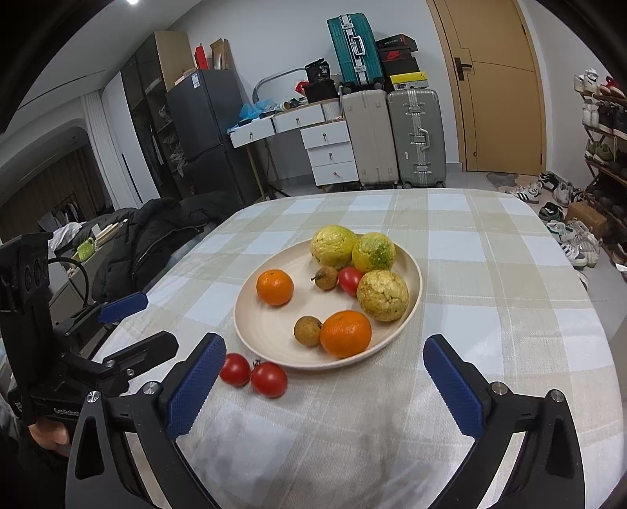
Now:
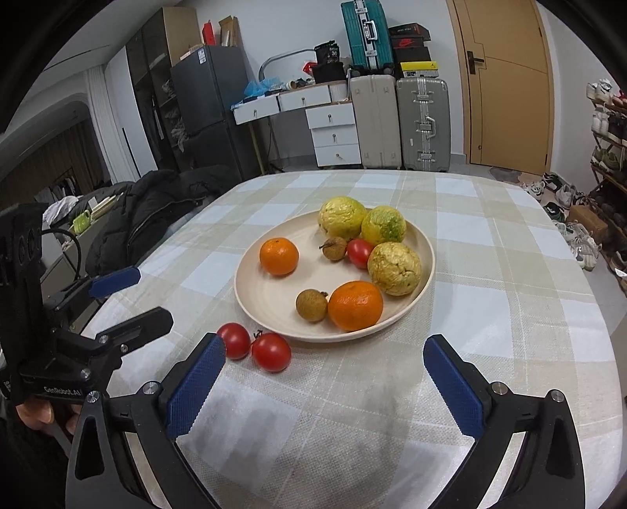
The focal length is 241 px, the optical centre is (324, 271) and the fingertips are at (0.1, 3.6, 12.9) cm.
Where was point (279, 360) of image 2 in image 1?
[276, 387]
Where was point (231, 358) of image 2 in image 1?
[233, 384]
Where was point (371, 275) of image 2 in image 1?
[360, 303]
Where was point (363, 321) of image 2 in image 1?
[351, 349]
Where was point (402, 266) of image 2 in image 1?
[388, 294]
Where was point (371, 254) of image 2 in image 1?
[359, 283]
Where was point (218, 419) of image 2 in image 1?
[222, 441]
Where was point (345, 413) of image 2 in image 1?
[339, 434]
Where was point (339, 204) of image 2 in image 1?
[330, 234]
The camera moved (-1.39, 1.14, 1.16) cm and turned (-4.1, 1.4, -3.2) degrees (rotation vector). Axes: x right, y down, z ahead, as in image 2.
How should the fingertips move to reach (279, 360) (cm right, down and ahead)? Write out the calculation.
Same point in image 1: (276, 387)
Lens distortion: too large to triangulate
Depth by eye ≈ 16.2 cm
Right of the camera ≈ -3.3 cm
Down from the camera ≈ 6.4 cm
From the fingertips = (right, down, depth) − fingertips = (-3.3, 6.4, 16.2) − (0.1, 3.6, 12.9) = (-3.4, 2.8, 3.3) cm
Is that point where the fingertips would close? no
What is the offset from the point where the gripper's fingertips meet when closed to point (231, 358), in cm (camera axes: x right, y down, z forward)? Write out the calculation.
Same point in image 1: (233, 384)
Lens distortion: too large to triangulate
Depth by eye ≈ 17.8 cm
Right of the camera ≈ -7.7 cm
Down from the camera ≈ 7.1 cm
From the fingertips = (right, down, depth) − fingertips = (-7.7, 7.1, 17.8) − (0.1, 3.6, 12.9) = (-7.8, 3.5, 4.9) cm
Is that point where the fingertips would close? no
